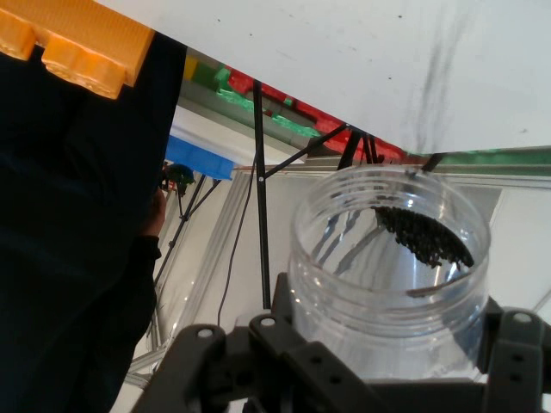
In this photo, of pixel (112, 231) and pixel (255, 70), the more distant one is pixel (112, 231).
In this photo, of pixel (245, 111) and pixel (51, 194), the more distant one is pixel (245, 111).
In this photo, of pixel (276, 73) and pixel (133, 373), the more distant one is pixel (133, 373).
